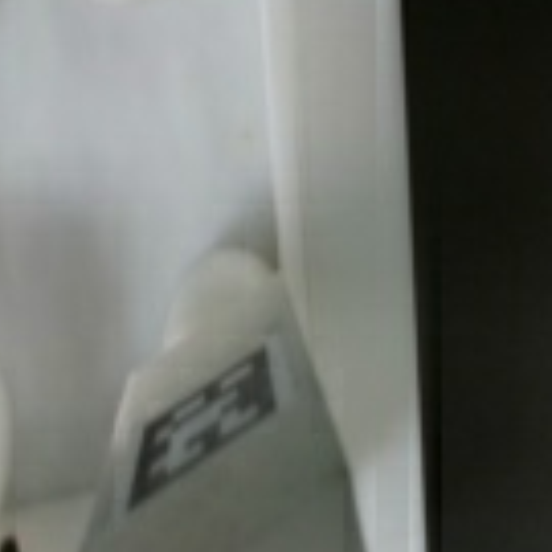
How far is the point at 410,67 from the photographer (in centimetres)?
15.5

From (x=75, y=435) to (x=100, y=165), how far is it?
0.038 metres

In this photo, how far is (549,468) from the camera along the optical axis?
17.0 cm

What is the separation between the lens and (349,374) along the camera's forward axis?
5.23 inches

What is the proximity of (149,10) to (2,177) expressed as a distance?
0.041 m

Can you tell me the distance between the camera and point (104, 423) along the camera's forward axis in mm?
158

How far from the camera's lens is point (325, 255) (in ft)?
0.427

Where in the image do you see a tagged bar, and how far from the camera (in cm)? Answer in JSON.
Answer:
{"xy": [198, 427], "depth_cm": 9.3}

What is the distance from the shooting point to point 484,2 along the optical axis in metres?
0.154

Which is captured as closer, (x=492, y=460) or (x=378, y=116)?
(x=378, y=116)

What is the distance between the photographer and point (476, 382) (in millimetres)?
165

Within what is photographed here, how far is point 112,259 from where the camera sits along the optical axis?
15.3 cm

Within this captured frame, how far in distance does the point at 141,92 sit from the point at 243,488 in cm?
8.9

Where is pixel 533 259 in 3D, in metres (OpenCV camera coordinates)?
(0.064, -0.002, 0.163)

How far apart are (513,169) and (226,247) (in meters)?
0.070

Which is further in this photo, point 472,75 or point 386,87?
point 472,75

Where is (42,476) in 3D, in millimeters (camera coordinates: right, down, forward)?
(-57, 28, 158)

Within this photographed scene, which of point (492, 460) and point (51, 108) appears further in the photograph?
point (492, 460)
